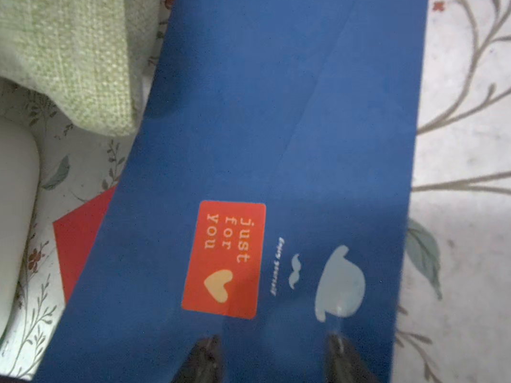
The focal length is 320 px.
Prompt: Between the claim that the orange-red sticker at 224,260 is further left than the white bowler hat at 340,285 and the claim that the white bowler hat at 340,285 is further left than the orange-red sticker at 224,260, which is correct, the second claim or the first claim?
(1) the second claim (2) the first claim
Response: 2

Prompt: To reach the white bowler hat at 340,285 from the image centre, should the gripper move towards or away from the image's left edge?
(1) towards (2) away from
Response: 2

